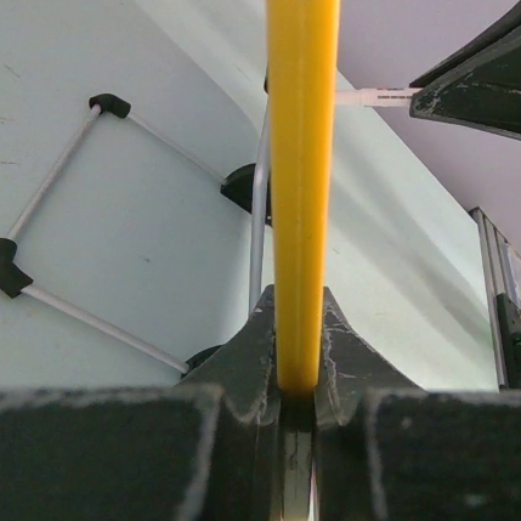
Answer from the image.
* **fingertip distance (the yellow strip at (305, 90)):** 4 inches
